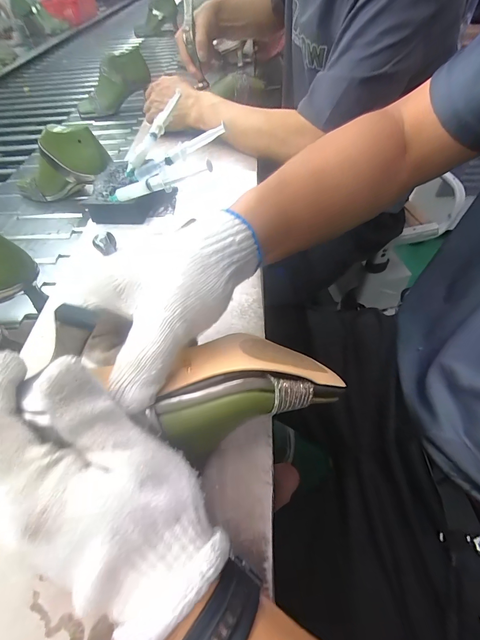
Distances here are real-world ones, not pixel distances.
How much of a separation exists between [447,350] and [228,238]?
23.5cm

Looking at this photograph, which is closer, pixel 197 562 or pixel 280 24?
pixel 197 562

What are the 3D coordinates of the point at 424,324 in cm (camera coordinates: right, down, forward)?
(20.4, 0.5, 34.4)

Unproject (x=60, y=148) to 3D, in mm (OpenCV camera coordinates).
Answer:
(-300, -286, 519)

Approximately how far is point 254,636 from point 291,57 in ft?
2.787

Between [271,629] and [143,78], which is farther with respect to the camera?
[143,78]

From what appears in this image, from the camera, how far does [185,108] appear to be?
1.915 feet

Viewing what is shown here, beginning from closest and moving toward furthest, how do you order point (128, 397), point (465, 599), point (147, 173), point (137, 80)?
point (128, 397) < point (465, 599) < point (147, 173) < point (137, 80)

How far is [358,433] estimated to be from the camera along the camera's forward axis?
1.269 feet

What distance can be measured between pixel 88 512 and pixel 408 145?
368 mm

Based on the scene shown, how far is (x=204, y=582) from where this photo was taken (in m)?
0.142

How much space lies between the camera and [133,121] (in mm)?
875

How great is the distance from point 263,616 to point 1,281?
1.389ft

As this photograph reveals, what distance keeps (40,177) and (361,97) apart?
1.820 feet

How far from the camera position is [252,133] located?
537 millimetres

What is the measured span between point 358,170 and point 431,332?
0.603 ft

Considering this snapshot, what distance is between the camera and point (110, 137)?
82.9 centimetres

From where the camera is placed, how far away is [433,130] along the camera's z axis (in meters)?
0.276

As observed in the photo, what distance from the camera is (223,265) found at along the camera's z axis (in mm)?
207

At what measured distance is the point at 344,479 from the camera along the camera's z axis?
0.398 meters

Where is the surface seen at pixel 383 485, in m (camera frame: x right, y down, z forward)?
(0.164, 0.188, 0.354)

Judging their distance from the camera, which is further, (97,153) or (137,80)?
(137,80)

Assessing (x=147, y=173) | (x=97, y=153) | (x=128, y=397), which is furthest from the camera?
(x=97, y=153)
